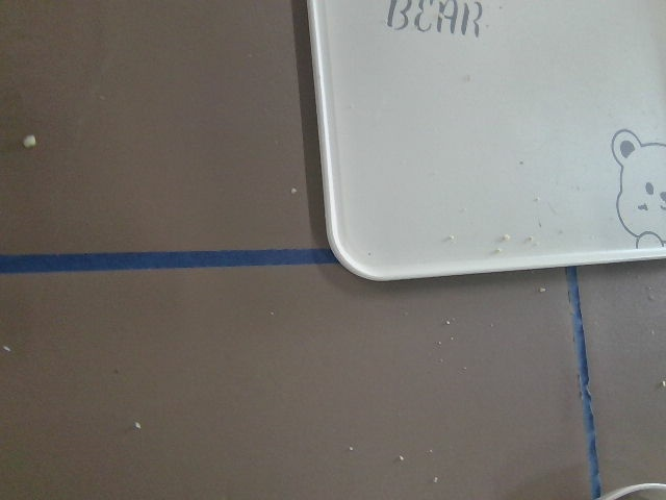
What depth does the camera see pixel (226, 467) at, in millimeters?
266 millimeters.
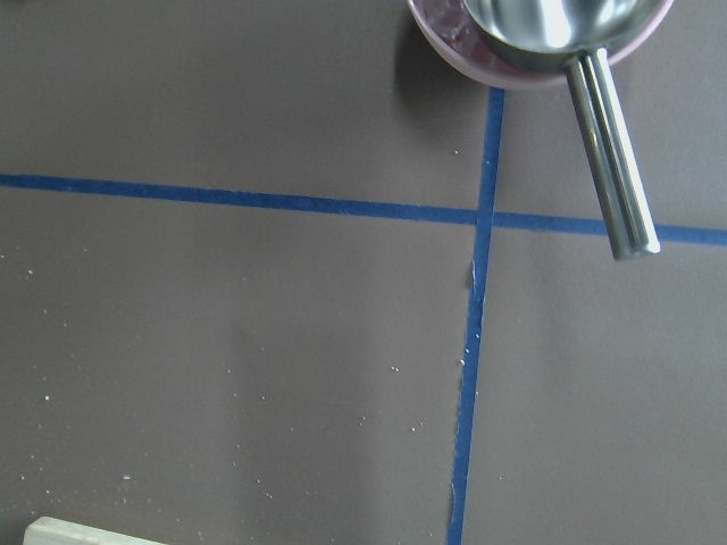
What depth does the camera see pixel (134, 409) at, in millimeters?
370 millimeters.
